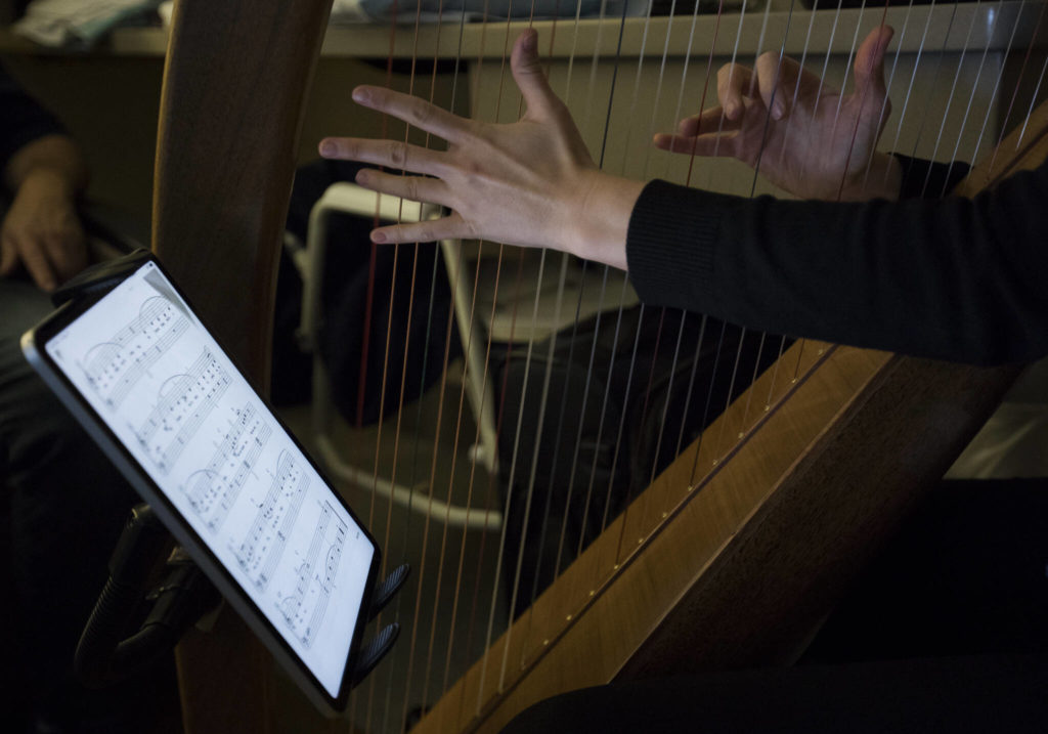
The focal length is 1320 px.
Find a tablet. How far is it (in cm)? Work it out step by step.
Location: (217, 469)
Edge pixels: (85, 299), (352, 666)
Size in the image = √((352 − 85)² + (666 − 299)²) = 454 px
Real size ≈ 26.5 cm
Depth = focal length × real size ÷ size in the image = 1320 × 26.5 ÷ 454 = 77.0 cm
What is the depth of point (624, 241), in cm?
88.3
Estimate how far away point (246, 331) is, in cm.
90.1
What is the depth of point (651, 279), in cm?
87.1
